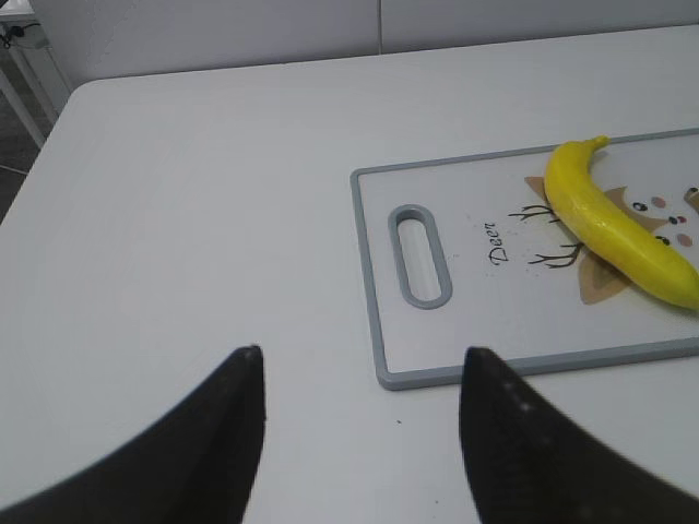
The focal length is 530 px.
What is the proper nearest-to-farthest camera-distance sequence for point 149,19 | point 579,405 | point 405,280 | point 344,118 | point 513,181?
point 579,405 → point 405,280 → point 513,181 → point 344,118 → point 149,19

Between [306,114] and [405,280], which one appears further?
[306,114]

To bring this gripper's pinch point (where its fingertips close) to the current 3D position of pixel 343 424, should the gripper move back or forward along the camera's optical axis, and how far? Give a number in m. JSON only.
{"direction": "forward", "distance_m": 0.242}

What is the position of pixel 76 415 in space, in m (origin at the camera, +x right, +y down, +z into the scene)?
(-0.194, 0.120, 0.380)

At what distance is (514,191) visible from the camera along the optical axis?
487 mm

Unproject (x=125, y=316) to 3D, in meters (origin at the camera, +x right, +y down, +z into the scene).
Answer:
(-0.184, 0.057, 0.434)

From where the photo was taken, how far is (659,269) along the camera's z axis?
0.380 m

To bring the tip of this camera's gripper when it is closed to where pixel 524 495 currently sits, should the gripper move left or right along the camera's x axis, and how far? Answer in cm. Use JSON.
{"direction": "right", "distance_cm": 2.3}

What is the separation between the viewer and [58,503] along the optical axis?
6.4cm

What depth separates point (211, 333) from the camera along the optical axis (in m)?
0.417

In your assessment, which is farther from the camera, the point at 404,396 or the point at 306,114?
the point at 306,114

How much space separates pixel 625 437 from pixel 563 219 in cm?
17.2

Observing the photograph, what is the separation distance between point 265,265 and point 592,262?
10.47 inches

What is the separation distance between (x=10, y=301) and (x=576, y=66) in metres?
0.621

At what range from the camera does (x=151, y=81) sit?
0.669 metres

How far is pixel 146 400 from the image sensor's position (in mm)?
384

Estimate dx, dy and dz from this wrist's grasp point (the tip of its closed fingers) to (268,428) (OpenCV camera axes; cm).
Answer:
(-6.0, 9.2, 24.4)

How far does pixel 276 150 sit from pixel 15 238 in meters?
0.258

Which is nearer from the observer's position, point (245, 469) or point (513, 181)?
point (245, 469)

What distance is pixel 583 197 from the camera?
0.431 m

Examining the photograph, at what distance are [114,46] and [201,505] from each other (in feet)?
2.283

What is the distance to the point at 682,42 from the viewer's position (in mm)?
636

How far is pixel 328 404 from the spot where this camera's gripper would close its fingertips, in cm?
26.5

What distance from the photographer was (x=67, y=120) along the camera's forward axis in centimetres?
62.6

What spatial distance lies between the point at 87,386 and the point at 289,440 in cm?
15.8

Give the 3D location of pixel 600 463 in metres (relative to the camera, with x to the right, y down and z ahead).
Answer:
(0.034, 0.030, 0.075)

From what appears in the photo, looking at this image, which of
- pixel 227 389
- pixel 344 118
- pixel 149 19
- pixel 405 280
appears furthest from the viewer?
pixel 149 19
